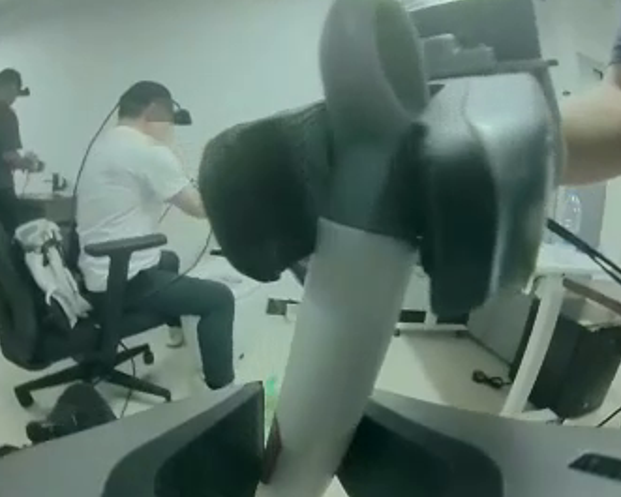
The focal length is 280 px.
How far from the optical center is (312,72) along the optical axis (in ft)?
5.398

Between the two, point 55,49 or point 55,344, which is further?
point 55,49

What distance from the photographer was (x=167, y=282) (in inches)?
34.49

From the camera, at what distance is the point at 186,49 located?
160.9cm

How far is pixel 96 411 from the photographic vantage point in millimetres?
521

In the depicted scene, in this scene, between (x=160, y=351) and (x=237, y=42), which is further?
(x=237, y=42)

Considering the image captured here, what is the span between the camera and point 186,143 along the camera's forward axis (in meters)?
1.739

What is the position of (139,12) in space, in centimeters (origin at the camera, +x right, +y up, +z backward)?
(-128.1, 180.1, -153.3)

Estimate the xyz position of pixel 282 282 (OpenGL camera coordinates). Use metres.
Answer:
(-0.193, -0.233, -1.929)

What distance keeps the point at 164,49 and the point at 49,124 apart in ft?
3.901

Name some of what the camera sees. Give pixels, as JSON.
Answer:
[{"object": "pale grey handle", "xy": [333, 327]}, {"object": "seated person", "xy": [143, 225]}]

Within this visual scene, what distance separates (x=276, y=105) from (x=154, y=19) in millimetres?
1213

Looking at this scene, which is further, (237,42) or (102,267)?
(237,42)

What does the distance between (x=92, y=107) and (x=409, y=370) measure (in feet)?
9.224

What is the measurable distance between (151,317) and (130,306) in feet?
0.261

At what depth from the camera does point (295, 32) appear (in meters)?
1.592

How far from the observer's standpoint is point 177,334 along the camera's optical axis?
1315mm

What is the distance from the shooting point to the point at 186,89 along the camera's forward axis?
1.667 meters
